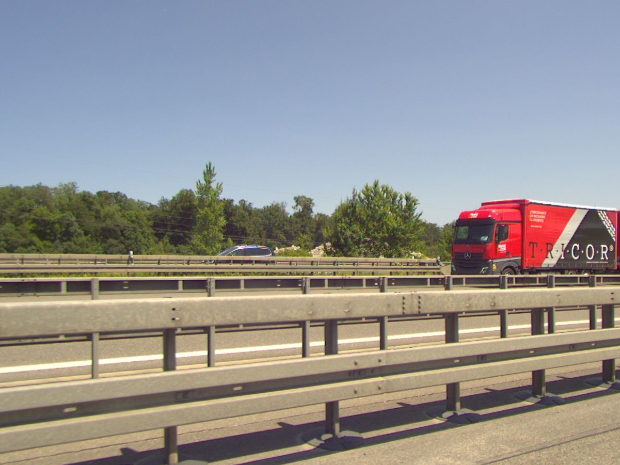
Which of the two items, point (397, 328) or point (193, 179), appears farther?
point (193, 179)

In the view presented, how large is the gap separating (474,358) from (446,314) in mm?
451

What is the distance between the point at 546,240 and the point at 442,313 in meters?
23.2

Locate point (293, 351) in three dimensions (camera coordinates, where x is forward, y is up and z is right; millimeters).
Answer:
(7776, -1766, -264)

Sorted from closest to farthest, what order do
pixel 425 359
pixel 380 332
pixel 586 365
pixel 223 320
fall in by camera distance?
pixel 223 320
pixel 425 359
pixel 586 365
pixel 380 332

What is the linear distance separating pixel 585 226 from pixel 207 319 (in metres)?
28.3

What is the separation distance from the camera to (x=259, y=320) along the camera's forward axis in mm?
3643

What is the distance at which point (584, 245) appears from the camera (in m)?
27.1

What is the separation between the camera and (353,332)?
9469 millimetres

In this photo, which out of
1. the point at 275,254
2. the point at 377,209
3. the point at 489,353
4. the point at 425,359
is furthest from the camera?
the point at 377,209

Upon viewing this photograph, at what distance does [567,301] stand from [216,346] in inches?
193

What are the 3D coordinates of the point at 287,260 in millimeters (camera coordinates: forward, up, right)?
(30573, -1615, -1390)

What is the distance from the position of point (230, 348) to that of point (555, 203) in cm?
2280

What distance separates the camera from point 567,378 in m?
6.13

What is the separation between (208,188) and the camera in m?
76.2

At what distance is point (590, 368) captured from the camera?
6614 mm

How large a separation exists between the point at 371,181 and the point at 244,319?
45597 mm

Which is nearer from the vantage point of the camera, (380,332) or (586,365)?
(586,365)

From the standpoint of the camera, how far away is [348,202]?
4728cm

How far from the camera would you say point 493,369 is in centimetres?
445

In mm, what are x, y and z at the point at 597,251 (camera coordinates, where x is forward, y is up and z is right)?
(27815, -1007, 15496)

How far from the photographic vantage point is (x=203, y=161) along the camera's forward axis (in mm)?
76405

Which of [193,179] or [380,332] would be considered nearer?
[380,332]
